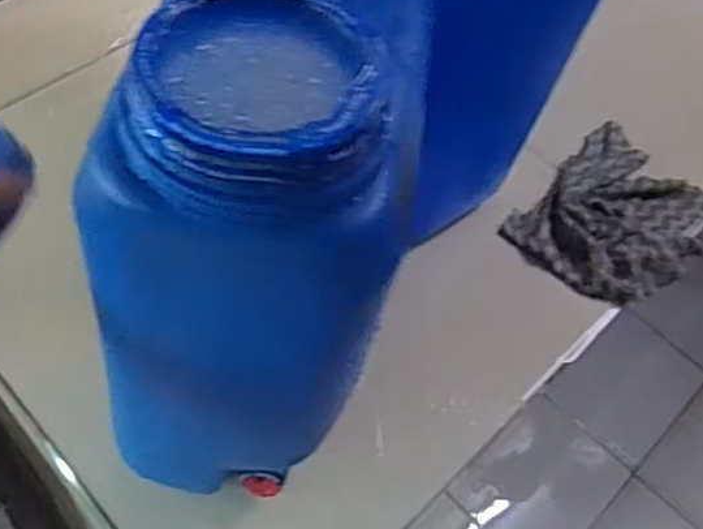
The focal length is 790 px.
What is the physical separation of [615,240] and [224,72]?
2.069ft

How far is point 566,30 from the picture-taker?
69.3 cm

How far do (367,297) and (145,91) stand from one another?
0.511ft

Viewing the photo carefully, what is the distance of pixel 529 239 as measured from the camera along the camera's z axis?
2.855 feet

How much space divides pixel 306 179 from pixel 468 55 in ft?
1.26

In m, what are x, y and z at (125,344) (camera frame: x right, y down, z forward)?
(-0.140, 0.049, 0.472)

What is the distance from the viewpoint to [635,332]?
220.7 centimetres

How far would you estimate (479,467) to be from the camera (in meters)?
2.62

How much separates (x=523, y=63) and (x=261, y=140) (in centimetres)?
45.4

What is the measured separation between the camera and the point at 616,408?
2.29 m

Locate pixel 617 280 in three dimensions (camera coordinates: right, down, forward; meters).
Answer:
(0.263, 0.013, 0.850)

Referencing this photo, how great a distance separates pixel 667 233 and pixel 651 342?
1324 millimetres

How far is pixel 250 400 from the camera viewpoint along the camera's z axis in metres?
0.51

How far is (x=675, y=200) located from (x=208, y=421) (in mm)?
635

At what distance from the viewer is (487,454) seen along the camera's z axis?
262.0cm

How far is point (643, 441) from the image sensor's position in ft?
7.04

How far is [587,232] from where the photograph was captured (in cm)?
87.1

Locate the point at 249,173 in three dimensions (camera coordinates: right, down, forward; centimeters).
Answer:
(-4.2, -3.7, 31.0)
